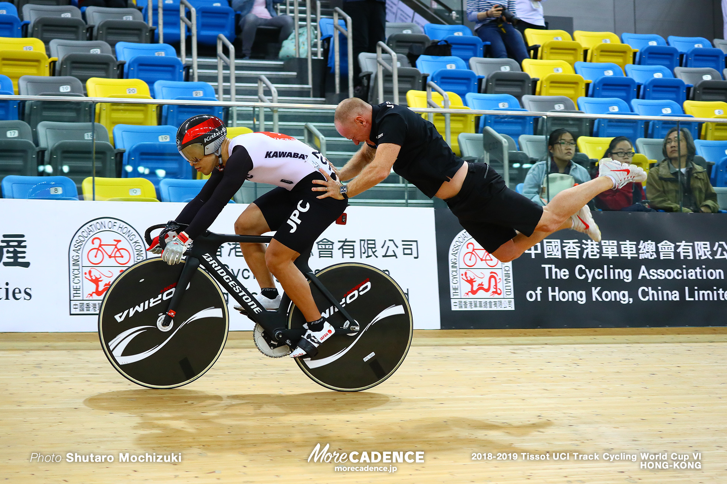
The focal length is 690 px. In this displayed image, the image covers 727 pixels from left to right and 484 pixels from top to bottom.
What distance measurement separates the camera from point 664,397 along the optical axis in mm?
3830

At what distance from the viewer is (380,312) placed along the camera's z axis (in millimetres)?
3957

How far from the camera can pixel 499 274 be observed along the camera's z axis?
20.9 feet

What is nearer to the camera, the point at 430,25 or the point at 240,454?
the point at 240,454

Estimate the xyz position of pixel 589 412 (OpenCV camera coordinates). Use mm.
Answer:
(1132, 855, 3455)

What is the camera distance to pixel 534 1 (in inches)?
462

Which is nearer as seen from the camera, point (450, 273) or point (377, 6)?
point (450, 273)

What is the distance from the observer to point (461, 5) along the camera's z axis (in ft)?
41.9

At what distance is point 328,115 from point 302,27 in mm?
5715

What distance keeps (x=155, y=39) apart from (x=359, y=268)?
7.76 meters

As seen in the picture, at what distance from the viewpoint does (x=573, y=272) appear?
6.56 meters

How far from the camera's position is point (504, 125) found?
671 centimetres

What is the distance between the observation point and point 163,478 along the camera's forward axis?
2430 millimetres

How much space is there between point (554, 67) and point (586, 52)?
7.02 ft

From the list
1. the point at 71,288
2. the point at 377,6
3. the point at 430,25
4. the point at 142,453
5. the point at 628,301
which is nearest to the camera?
the point at 142,453

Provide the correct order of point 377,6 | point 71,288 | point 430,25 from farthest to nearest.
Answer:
point 430,25 → point 377,6 → point 71,288

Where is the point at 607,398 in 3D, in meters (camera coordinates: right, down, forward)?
(1.34, 0.86, 3.78)

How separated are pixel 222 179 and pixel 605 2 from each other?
13.1 m

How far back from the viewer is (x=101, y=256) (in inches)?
223

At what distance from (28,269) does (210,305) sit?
261 centimetres

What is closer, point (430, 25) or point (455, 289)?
point (455, 289)

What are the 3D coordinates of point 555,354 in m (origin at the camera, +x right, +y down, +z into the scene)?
(1.47, 0.86, 5.30)

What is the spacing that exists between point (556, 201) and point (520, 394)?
113 centimetres
